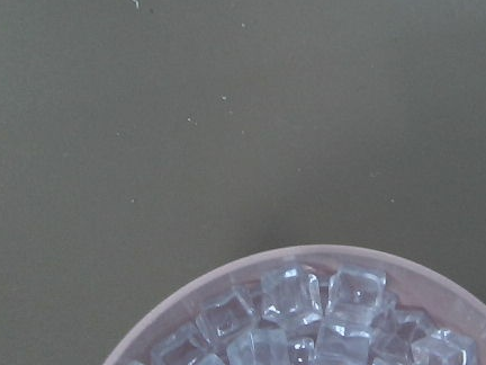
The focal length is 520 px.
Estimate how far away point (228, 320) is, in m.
0.24
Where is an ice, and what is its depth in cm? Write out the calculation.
Location: (258, 354)
Endpoints: (231, 363), (288, 355)
Size in the image = sqrt((288 - 231)^2 + (363 - 355)^2) = 58 px
True size: about 2.6 cm
Distance = focal length * true size / size in the image = 520 * 2.6 / 58 = 23.3 cm
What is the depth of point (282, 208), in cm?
31.9
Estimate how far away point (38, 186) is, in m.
0.31
